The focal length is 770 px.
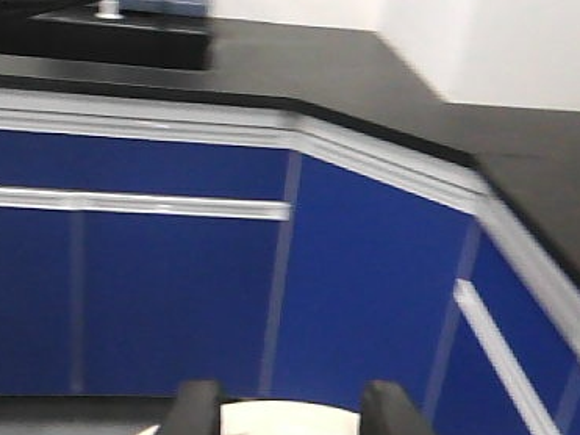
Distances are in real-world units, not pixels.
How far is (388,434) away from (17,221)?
141.8 cm

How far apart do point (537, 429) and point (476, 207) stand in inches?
14.50

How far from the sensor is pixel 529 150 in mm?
1209

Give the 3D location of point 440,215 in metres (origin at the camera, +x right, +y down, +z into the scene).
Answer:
(0.247, -0.003, 1.265)

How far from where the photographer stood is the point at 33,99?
51.87 inches

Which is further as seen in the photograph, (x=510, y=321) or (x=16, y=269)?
(x=16, y=269)

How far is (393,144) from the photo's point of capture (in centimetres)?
127.4

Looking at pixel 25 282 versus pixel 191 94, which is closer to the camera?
pixel 191 94

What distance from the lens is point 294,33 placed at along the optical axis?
1.872m

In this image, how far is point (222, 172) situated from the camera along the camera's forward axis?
4.649 feet

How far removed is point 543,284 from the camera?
949 mm

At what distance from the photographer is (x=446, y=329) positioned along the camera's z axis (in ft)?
4.352

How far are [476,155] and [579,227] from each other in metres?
0.261

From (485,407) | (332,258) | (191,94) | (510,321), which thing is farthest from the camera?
(332,258)

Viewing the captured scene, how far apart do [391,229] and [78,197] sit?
56.9 cm

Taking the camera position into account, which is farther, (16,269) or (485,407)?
(16,269)

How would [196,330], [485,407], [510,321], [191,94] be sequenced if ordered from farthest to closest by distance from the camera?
1. [196,330]
2. [191,94]
3. [485,407]
4. [510,321]

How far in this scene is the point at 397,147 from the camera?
1.270 metres

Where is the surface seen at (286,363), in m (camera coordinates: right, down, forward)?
(-0.005, 0.307, 1.598)

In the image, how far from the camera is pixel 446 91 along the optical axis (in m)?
1.442

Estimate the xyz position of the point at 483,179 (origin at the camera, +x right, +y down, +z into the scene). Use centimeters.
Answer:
(28.5, -5.6, 113.4)

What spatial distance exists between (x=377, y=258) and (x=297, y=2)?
0.793 meters

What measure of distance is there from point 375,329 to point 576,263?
0.620 m
